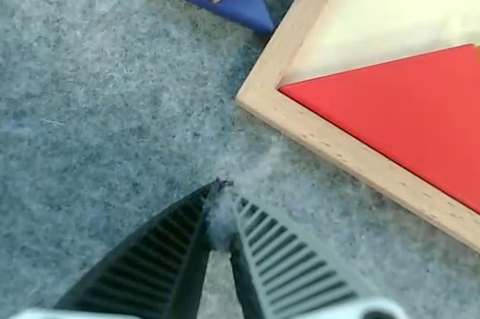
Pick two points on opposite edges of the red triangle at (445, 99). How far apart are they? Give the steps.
Physical size ≈ 4.8 cm
Edge pixels: (404, 167), (477, 49)
Apparent size = sqrt((477 - 404)^2 + (167 - 49)^2) = 139 px
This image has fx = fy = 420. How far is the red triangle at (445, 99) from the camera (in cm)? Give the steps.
Distance from the camera = focal length * physical size / apparent size = 420 * 4.8 / 139 = 14.5 cm
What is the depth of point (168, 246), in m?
0.101
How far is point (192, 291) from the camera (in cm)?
10.1
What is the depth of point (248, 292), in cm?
9.2
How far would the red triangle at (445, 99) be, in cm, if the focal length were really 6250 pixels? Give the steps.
Distance from the camera = focal length * physical size / apparent size = 6250 * 4.8 / 139 = 215.8 cm
